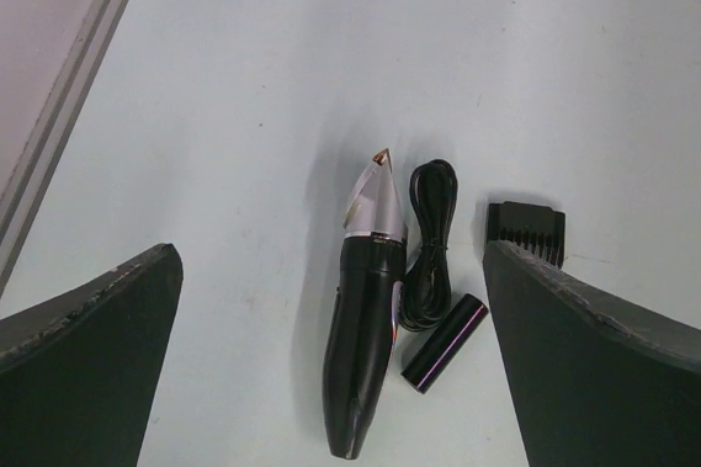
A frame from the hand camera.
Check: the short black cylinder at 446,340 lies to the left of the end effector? No.
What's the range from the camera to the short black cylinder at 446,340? Around 31.6cm.
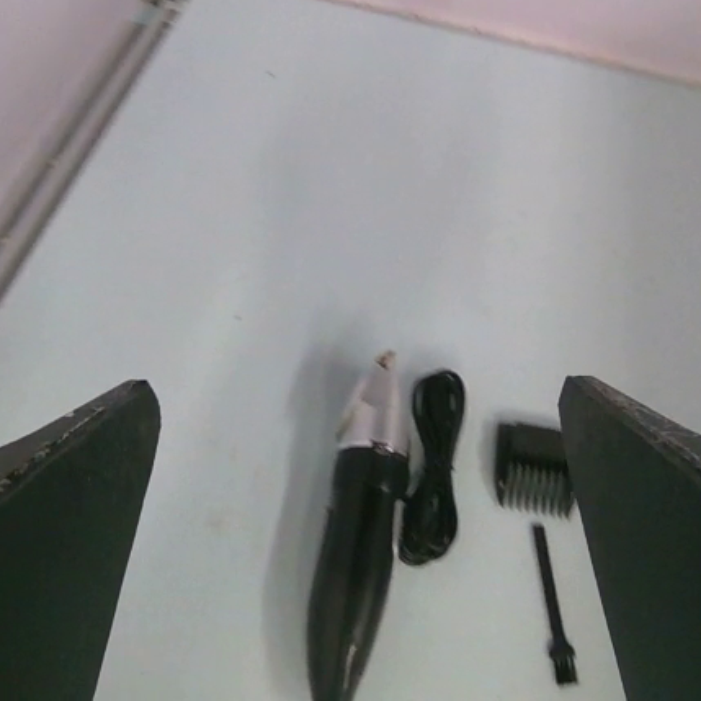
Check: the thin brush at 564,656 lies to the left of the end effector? No.
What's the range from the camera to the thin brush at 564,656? Around 35.3cm.
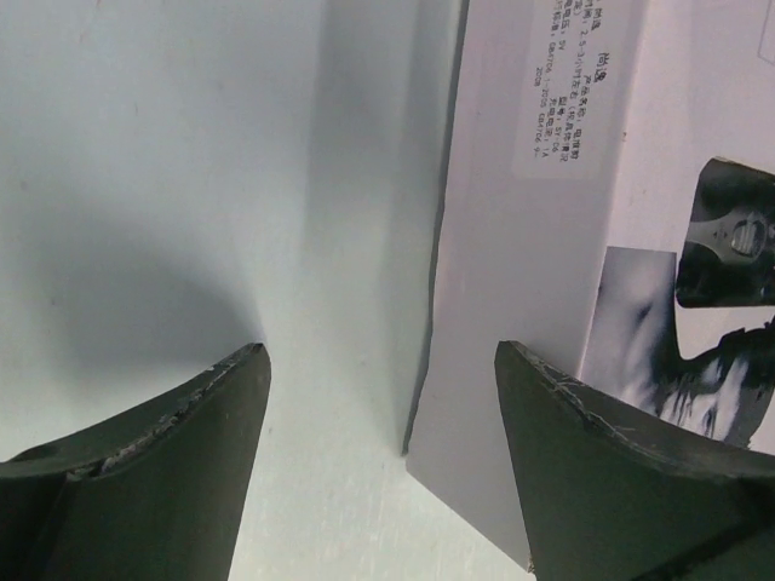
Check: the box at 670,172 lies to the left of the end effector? No.
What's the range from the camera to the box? Around 13.3cm.
